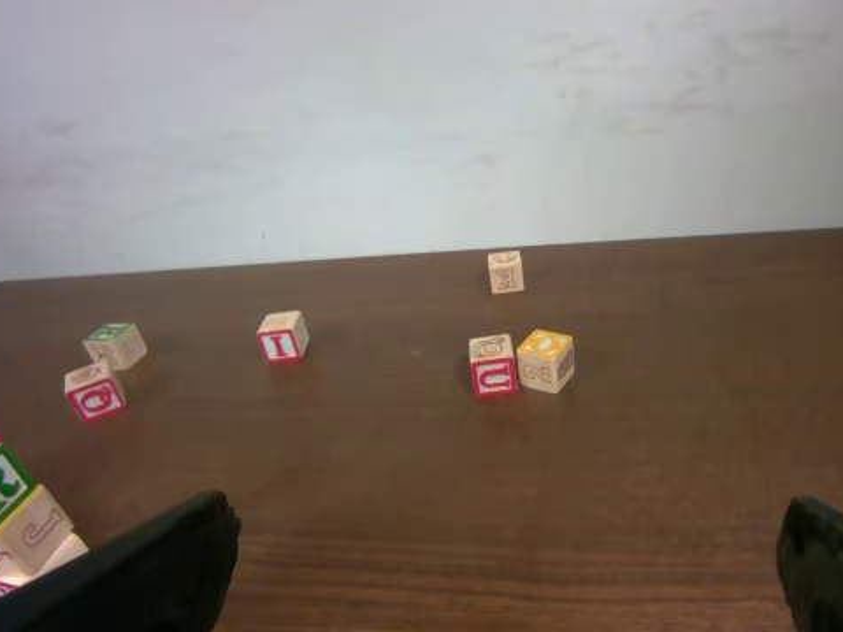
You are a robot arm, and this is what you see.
[request] is a 2 cm opening between the fingers too small for the wooden block near (547, 351)?
[reply] Yes
[request] For a robot that picked up the wooden block near (547, 351), which way would it carry it to reach the pale beige block near (116, 344), left or right in the frame?
[reply] Left
